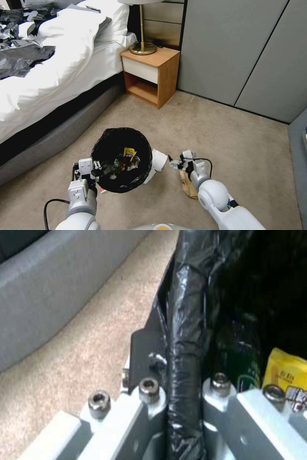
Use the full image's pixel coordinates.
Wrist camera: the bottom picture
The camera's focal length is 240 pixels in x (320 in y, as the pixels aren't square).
Measured from the camera, the yellow snack wrapper at column 295, row 383 is 0.256 m away.
Straight-line distance, the yellow snack wrapper at column 295, row 383 to the spot at pixel column 85, row 241: 0.479 m.
Measured from the camera, the spot at pixel column 22, row 321 is 0.506 m away.
The segment joining the spot at pixel column 22, row 321 and the spot at pixel column 248, row 457 has a length of 0.533 m.
In camera coordinates, the spot at pixel column 24, row 426 has a depth of 0.473 m.
From the lens, the spot at pixel column 28, row 230 is about 0.462 m away.
Relative to the spot at pixel column 248, row 457, the spot at pixel column 85, row 241 is further back by 0.476 m.
